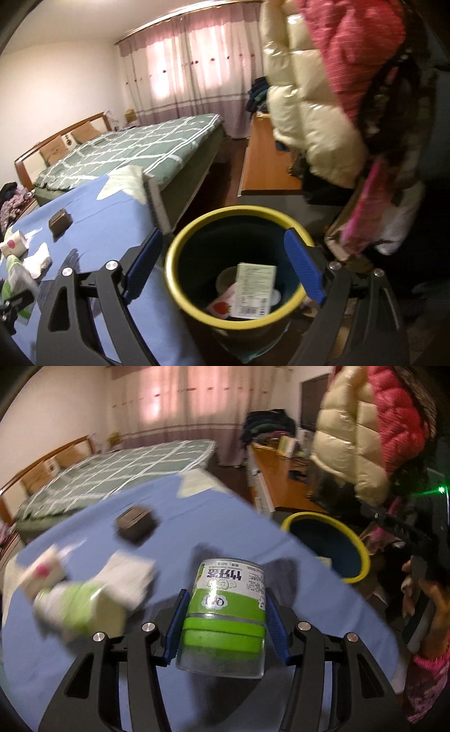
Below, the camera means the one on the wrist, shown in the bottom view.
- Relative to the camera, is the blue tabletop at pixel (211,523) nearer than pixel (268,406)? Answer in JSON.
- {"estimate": true}
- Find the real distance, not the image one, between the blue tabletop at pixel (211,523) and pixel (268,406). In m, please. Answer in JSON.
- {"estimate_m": 3.039}
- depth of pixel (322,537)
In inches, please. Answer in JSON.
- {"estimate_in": 16.9}
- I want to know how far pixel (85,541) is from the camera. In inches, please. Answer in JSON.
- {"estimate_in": 9.6}
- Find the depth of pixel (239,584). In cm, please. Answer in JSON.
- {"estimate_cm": 9.2}
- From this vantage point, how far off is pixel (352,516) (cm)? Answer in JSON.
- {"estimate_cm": 45.8}
